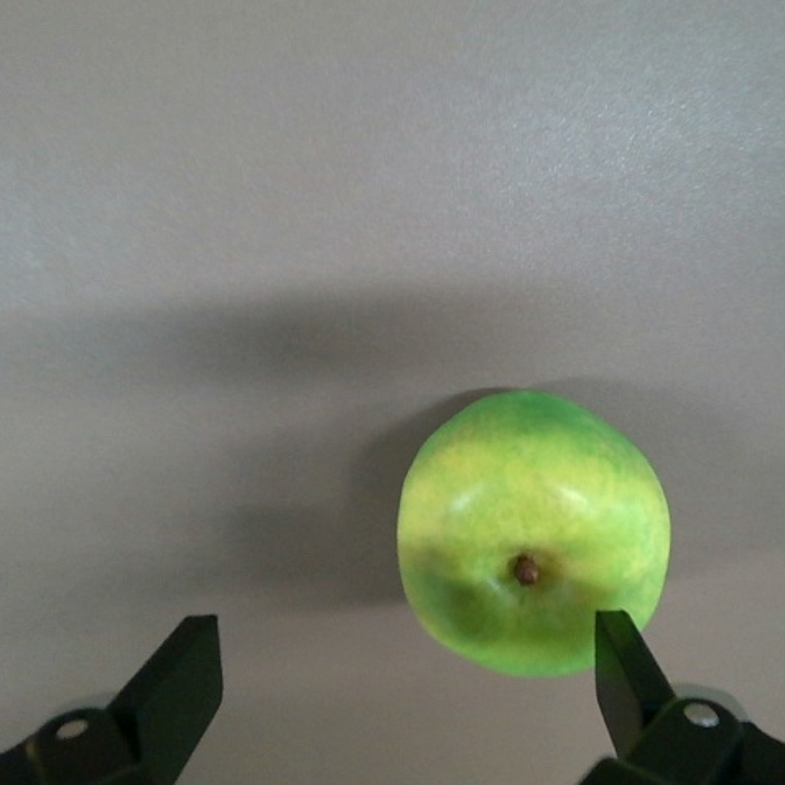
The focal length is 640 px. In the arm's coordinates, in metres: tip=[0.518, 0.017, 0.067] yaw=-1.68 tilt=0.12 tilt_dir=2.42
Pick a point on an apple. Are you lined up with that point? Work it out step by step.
Apple: pixel (535, 512)
Spot straight below the gripper: (413, 598)
Offset right in the picture ≈ 0.032 m
Offset up in the picture ≈ 0.029 m
Picture right, in the arm's axes = (cos(yaw), sin(yaw)) = (cos(-1.68), sin(-1.68)) = (-0.109, -0.994)
Picture up, in the arm's axes = (-sin(yaw), cos(yaw)) = (0.994, -0.109)
Move = offset right * picture right + offset up * picture up = 0.032 * (-0.109, -0.994) + 0.029 * (0.994, -0.109) = (0.025, -0.035) m
Goal = tip + move = (0.518, 0.017) + (0.025, -0.035) = (0.543, -0.018) m
Length of the move = sqrt(0.025^2 + (-0.035)^2) = 0.043 m
Lined up (within 0.02 m)? 0.043 >= 0.02, so no
